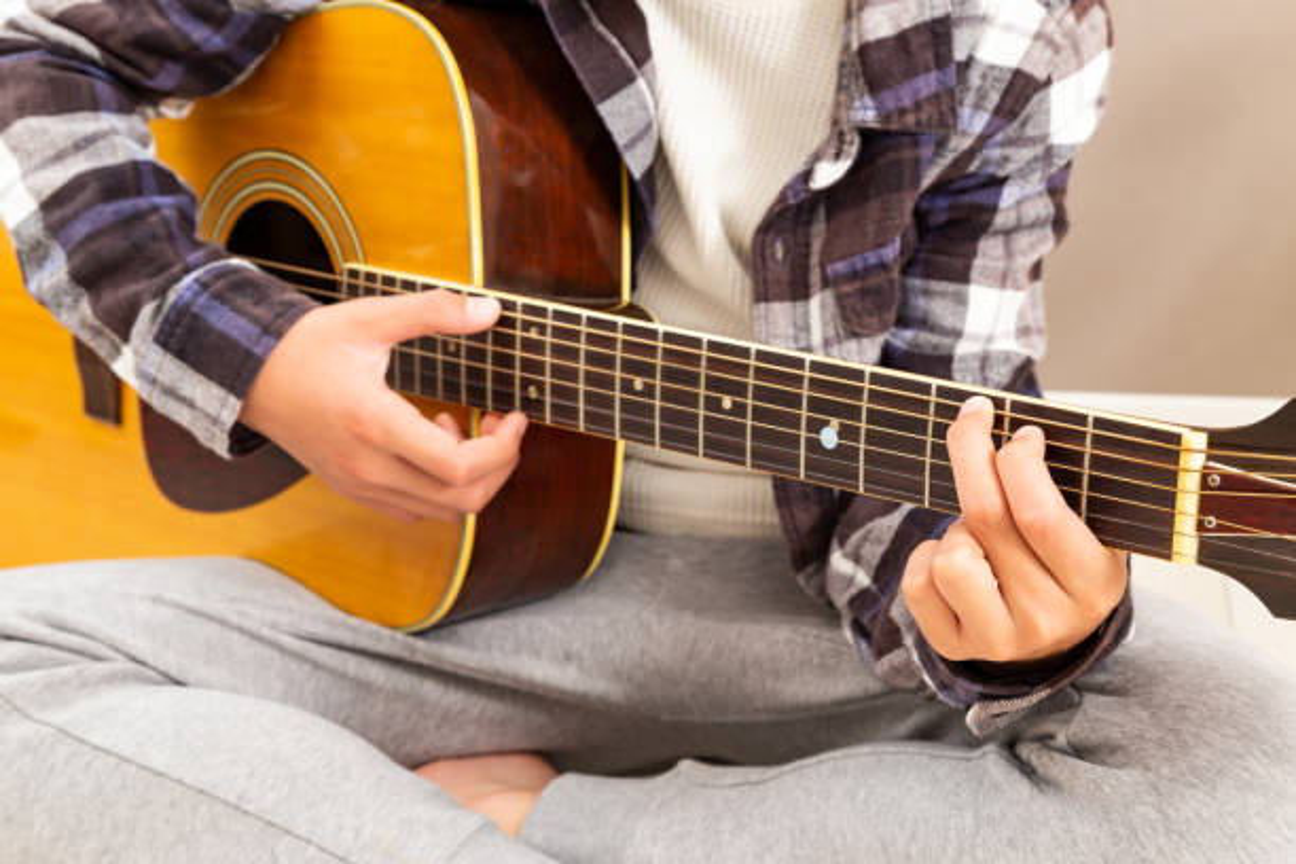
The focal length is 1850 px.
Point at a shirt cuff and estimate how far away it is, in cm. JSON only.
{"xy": [1017, 678], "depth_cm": 77.8}
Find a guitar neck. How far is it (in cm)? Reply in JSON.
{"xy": [784, 414], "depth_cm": 75.8}
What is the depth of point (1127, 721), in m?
0.79
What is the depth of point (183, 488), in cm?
103.3
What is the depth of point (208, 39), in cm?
92.3
